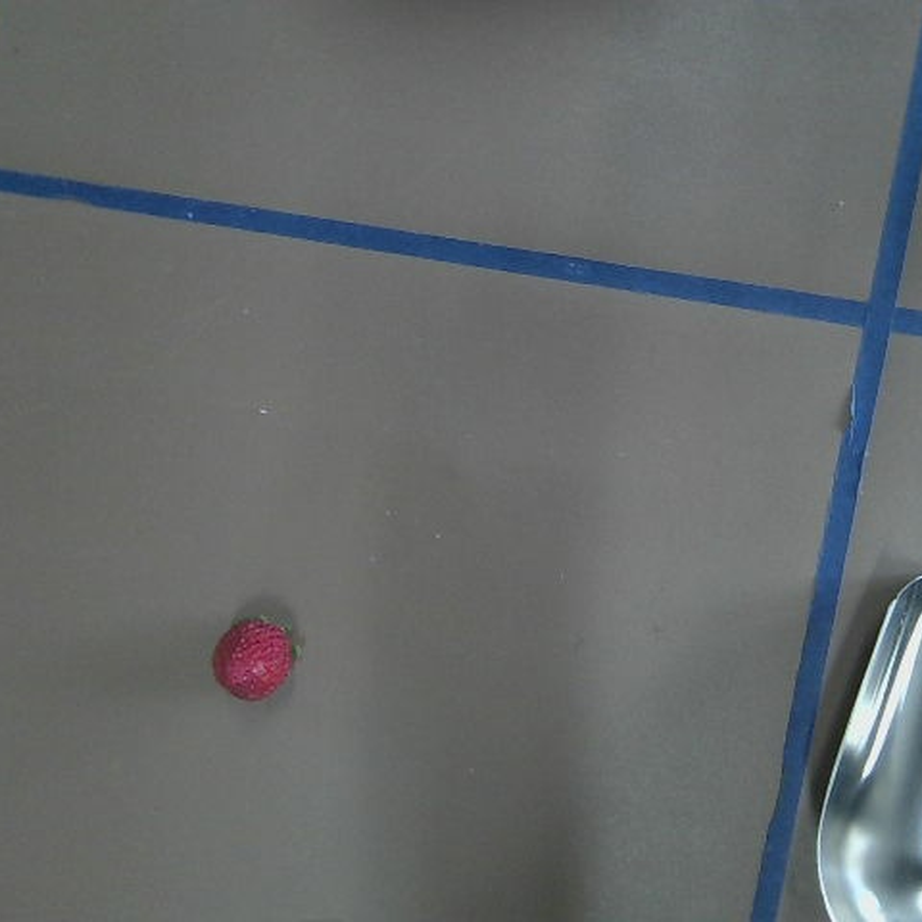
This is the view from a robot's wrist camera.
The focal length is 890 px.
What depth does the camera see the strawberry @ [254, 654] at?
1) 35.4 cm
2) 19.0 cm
1)
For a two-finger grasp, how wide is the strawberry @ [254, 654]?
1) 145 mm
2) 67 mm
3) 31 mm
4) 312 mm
3)
